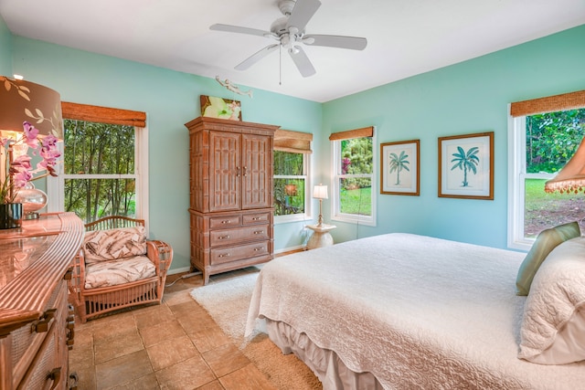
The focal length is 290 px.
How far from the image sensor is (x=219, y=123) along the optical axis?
3461mm

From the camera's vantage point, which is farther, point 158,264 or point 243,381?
point 158,264

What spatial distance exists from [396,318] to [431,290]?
415 mm

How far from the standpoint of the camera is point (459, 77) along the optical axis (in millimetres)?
3410

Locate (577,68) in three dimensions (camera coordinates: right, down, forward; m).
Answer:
(2.60, -1.15, 2.64)

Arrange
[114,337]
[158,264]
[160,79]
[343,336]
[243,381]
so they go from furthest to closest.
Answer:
[160,79] → [158,264] → [114,337] → [243,381] → [343,336]

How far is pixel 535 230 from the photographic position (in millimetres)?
3012

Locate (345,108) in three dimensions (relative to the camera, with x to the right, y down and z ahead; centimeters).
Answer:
(89, -144, 479)

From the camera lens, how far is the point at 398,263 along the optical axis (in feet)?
7.24

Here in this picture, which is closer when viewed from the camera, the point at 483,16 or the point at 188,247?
the point at 483,16

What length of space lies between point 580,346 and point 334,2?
2.49 metres

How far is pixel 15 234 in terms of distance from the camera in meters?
1.17

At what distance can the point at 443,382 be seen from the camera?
1.13 m

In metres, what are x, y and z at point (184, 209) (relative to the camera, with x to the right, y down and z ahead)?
(-1.46, 0.20, 3.88)

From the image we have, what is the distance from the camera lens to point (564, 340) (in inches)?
40.0

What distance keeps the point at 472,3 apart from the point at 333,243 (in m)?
3.57

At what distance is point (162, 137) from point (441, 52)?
135 inches

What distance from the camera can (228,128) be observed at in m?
3.54

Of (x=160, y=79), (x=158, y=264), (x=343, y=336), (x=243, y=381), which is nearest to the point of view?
(x=343, y=336)

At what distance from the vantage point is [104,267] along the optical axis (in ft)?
9.05

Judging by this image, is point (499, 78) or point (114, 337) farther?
point (499, 78)

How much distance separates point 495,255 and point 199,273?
3.31m

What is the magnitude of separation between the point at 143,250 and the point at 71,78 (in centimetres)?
200
